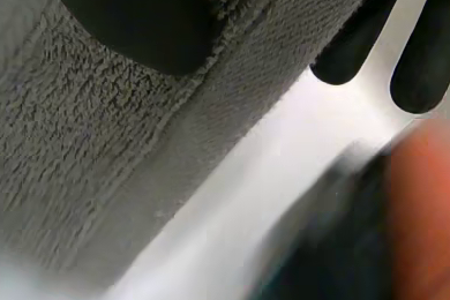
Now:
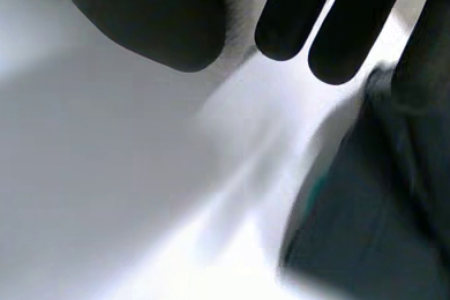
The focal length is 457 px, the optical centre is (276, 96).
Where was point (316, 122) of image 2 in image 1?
[267, 228]
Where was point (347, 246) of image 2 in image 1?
out of view
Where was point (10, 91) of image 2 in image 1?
out of view
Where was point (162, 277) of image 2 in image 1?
out of view
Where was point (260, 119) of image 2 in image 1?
[207, 235]
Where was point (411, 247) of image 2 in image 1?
out of view
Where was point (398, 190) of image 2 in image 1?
out of view
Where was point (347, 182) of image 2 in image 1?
out of view
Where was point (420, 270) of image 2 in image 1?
out of view
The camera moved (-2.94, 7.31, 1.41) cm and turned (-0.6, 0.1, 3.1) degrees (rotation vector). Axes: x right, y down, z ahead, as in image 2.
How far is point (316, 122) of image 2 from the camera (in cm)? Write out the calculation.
In image 1: (267, 228)
Lens distortion: small
Without the rotation = (267, 228) rotated by (0.6, -0.1, -3.1) degrees = (273, 223)
Parallax in y = 223 - 122 = 101 px
Pixels from centre = 223 - 96 = 127 px
Depth = (focal length * move down - pixels from centre * move ahead) / parallax = (457 * 7.31 - 127 * 1.41) / 101 = (3340.67 - 179.07) / 101 = 3161.6 / 101 = 31.3 cm
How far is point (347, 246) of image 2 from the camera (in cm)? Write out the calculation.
In image 1: out of view, so can't triangulate
Estimated depth ≈ 21.3 cm
